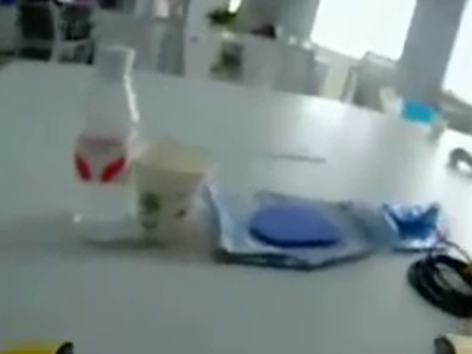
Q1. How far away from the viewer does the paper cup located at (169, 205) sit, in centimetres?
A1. 33.0 cm

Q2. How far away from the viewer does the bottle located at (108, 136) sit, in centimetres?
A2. 28.5 cm

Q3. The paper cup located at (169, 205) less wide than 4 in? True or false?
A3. True

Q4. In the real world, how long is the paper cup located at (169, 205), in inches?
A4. 3.6 in

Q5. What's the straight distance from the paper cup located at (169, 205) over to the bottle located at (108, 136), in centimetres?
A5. 8.5 cm

